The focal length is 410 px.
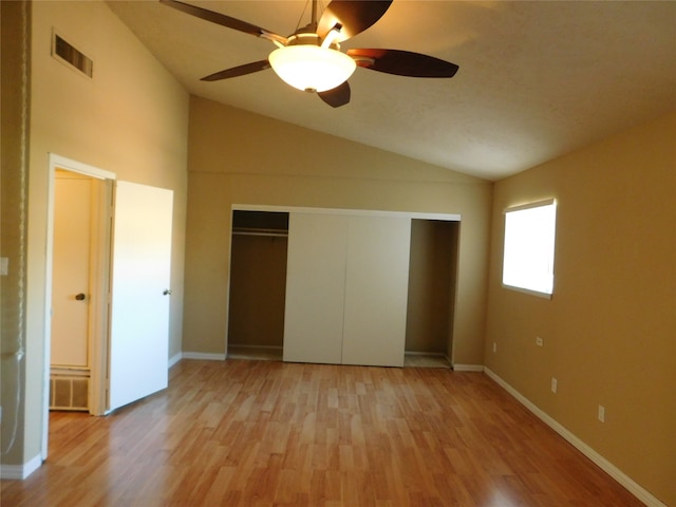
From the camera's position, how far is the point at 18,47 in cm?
249

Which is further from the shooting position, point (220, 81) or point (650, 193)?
point (220, 81)

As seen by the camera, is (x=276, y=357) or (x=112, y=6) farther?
(x=276, y=357)

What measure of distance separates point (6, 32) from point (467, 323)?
16.9 ft

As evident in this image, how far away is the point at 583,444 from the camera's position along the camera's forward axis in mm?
3166

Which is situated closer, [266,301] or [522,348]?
[522,348]

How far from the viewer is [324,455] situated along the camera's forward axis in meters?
2.98

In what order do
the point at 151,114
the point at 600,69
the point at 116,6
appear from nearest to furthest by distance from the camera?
the point at 600,69 → the point at 116,6 → the point at 151,114

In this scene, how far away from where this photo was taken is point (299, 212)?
5289 millimetres

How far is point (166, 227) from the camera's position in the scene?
4184 mm

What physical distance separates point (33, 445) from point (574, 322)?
4018mm

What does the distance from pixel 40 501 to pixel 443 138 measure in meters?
4.18

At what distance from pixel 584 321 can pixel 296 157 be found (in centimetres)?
366

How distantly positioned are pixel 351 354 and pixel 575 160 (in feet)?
10.9

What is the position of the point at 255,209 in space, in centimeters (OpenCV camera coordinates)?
(-107, -56, 531)

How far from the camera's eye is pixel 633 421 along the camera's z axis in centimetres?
267

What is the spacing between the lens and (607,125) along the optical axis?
2.88 meters

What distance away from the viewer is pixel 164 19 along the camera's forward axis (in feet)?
10.9

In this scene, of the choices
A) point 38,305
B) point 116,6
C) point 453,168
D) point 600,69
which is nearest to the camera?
point 600,69

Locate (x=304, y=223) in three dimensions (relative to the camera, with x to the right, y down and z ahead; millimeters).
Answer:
(-426, -386, 5285)

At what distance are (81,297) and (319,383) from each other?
8.14 feet

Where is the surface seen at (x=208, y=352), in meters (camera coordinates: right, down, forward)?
(-1.68, 1.28, 5.34)

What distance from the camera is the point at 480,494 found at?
2.58m
